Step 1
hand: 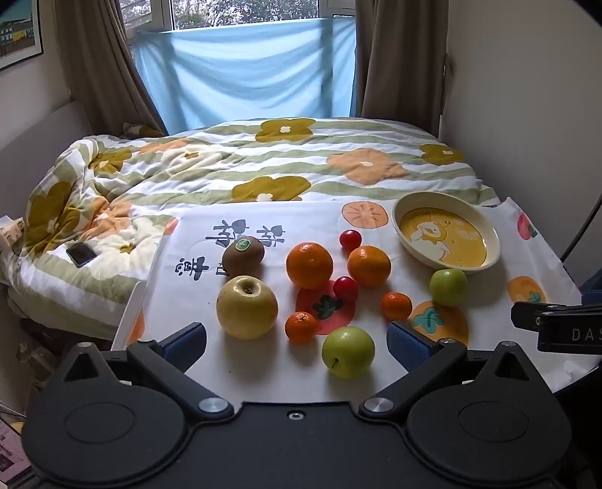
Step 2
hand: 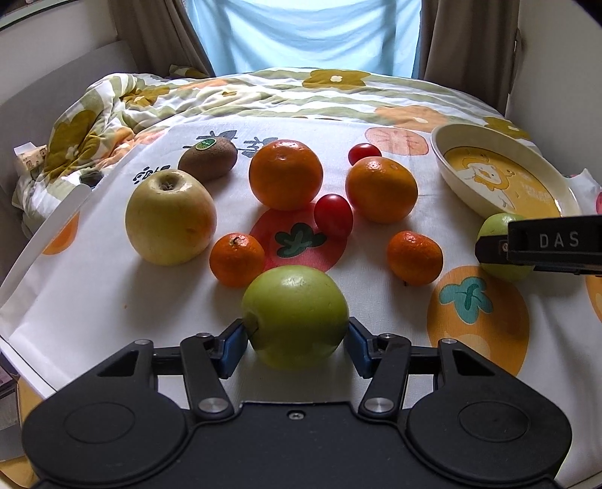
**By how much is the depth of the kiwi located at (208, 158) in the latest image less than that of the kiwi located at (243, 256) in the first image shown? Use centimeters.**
12.8 cm

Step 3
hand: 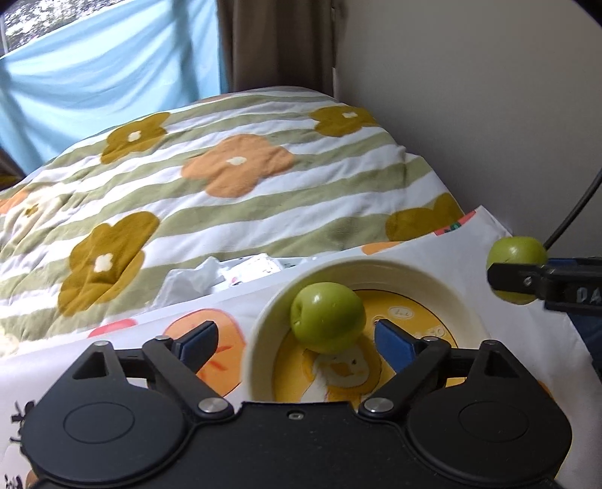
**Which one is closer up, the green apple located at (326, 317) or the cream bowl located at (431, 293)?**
the green apple

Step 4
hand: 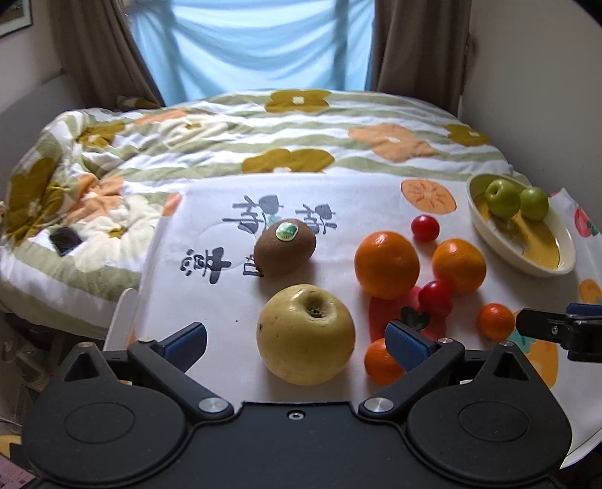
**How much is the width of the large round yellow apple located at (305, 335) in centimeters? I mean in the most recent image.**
approximately 7.0 cm

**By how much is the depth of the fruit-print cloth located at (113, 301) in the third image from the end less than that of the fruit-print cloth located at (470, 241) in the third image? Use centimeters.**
10.5 cm

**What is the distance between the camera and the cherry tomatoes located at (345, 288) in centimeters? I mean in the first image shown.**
approximately 34.8 cm

